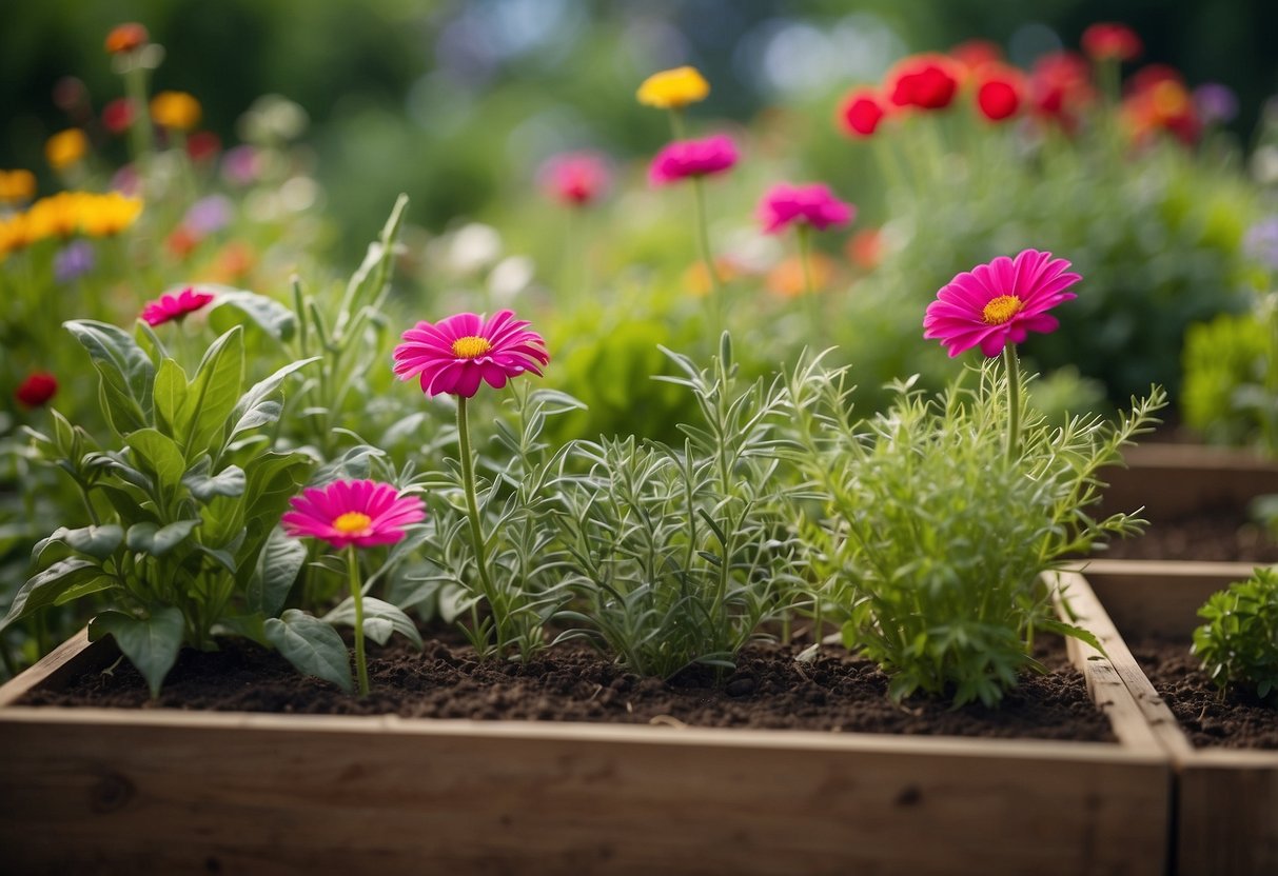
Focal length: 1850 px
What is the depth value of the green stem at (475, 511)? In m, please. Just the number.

1.011

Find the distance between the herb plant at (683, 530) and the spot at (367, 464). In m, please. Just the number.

0.182

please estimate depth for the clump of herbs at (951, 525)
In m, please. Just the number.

0.954

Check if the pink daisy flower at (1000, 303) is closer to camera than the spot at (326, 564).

yes

